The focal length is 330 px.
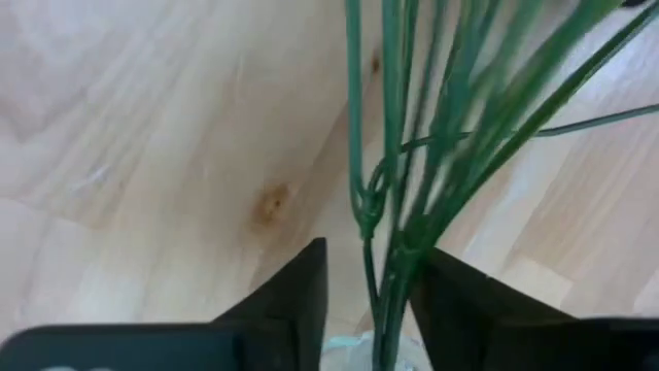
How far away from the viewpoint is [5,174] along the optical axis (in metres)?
0.088

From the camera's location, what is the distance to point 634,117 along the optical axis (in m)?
0.137

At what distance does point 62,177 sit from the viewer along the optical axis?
0.091 meters

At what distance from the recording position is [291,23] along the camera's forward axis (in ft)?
0.313

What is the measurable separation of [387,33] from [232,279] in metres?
0.093

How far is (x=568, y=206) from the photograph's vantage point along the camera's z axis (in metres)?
0.142

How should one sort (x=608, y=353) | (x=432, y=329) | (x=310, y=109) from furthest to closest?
(x=310, y=109)
(x=432, y=329)
(x=608, y=353)

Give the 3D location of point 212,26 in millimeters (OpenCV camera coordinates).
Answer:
(-33, -45, 91)

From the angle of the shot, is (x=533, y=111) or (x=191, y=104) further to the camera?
(x=533, y=111)

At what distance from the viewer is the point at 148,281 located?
4.13 inches

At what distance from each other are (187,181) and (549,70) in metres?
0.129

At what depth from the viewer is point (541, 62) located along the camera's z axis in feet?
0.380

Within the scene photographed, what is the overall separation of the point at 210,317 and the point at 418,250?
7.4 cm

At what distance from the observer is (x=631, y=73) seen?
13.1cm

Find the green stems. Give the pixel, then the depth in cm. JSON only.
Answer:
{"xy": [396, 206], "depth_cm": 11.0}

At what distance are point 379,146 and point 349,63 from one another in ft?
0.091

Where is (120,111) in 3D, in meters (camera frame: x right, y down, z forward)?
(-0.058, -0.021, 0.091)

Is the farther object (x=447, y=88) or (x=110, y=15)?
(x=447, y=88)
